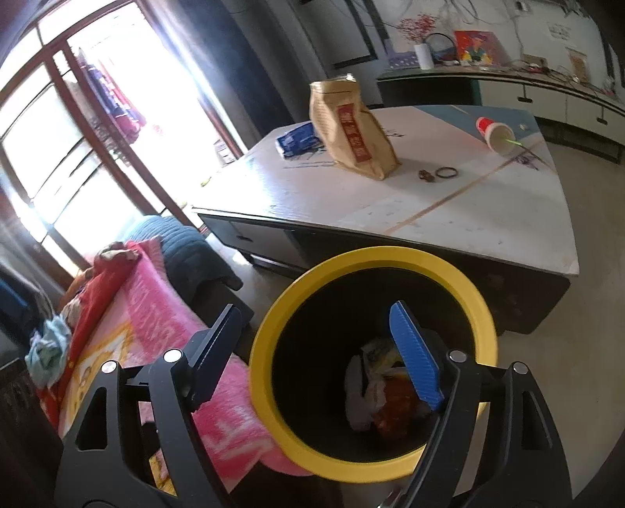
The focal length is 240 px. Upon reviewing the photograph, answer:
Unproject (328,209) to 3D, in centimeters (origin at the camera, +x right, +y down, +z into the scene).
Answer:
(3.6, -9.0, 54.3)

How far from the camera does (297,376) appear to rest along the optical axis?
0.998ft

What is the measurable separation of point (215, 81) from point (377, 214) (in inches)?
61.90

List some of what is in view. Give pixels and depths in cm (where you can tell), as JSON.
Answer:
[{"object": "floor", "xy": [586, 391]}, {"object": "low table", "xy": [488, 219], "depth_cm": 33.9}, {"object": "yellow-rimmed bin", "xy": [375, 258], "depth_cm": 29.5}]

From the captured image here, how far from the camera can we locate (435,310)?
26.7cm

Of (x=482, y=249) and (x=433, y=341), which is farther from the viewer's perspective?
(x=482, y=249)

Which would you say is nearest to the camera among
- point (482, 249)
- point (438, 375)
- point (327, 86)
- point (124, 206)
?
point (438, 375)

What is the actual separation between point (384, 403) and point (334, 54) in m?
2.349

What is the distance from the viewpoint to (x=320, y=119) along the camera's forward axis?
1.785ft

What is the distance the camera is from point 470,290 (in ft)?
0.679

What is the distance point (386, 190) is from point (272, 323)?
0.373m

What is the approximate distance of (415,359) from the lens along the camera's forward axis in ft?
0.265

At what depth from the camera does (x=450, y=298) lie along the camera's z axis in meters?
0.233

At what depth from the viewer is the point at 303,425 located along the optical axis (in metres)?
0.234

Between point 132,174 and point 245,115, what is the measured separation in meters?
0.933

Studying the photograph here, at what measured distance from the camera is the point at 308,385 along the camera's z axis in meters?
0.319

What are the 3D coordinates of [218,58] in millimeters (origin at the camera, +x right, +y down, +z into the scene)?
(-658, -1337, 1203)

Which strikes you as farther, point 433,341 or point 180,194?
point 180,194
